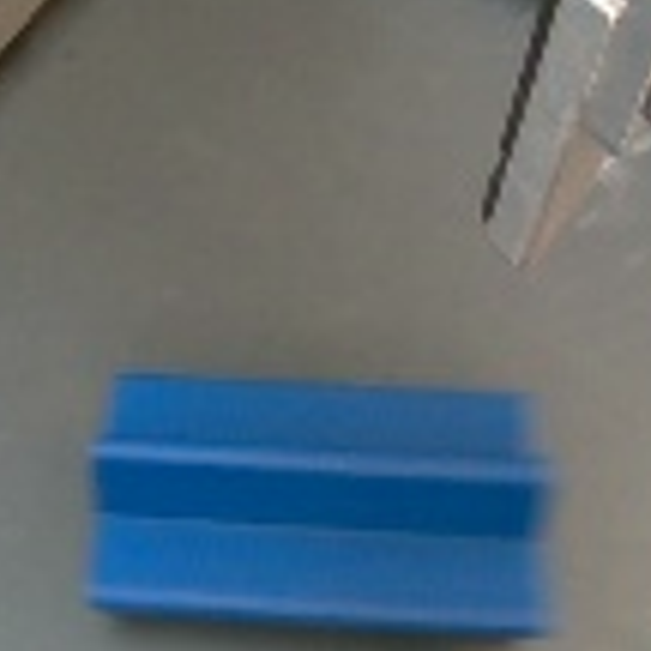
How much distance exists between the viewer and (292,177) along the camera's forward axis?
29.1 centimetres

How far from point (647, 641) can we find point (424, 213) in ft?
0.344

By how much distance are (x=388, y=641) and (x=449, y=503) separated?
3.8 centimetres

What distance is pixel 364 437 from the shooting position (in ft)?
0.745

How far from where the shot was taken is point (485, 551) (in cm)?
21.7

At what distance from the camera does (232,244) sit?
0.921 feet

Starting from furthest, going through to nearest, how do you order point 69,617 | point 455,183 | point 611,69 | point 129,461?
point 455,183 > point 69,617 > point 129,461 > point 611,69

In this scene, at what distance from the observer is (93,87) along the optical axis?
0.302 meters

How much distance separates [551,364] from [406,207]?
54 mm

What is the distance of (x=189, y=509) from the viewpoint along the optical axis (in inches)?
8.49

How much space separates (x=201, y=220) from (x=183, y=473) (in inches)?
3.44

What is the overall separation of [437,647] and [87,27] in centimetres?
18.7

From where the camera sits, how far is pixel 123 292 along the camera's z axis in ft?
0.894

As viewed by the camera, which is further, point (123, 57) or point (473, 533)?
point (123, 57)

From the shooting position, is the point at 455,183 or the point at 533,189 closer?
the point at 533,189

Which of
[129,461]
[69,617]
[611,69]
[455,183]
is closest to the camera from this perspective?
[611,69]

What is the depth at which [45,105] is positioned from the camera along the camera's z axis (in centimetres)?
29.8

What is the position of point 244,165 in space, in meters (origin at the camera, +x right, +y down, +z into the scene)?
(-0.025, -0.037, 0.292)

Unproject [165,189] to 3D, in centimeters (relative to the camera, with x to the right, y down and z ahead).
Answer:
(-4.9, -3.1, 28.7)

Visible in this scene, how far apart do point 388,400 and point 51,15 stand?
166 millimetres

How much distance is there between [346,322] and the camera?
27.2 centimetres

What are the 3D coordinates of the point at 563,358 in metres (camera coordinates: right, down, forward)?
(0.065, 0.006, 0.270)

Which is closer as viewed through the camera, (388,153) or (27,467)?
(27,467)
